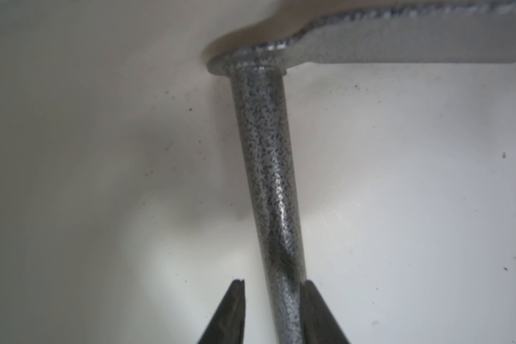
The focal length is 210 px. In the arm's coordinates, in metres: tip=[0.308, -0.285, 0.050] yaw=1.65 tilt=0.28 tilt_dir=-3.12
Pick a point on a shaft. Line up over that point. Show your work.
Shaft: pixel (264, 164)
Spot straight below the gripper: (263, 272)
Offset right in the image ≈ 0.001 m
Offset up in the image ≈ 0.050 m
Image right, in the arm's axes = (cos(yaw), sin(yaw)) = (cos(1.65), sin(1.65)) = (-0.079, 0.997)
Image up, in the arm's axes = (-sin(yaw), cos(yaw)) = (-0.997, -0.079)
Move = offset right · image right + offset up · image up = 0.001 · (-0.079, 0.997) + 0.050 · (-0.997, -0.079) = (-0.050, -0.003) m
Target = tip + move = (0.308, -0.285) + (-0.050, -0.003) = (0.258, -0.288) m
Length of the move = √((-0.050)² + (-0.003)²) = 0.050 m
Lined up before the move (within 0.02 m)? 0.050 ≥ 0.02, so no
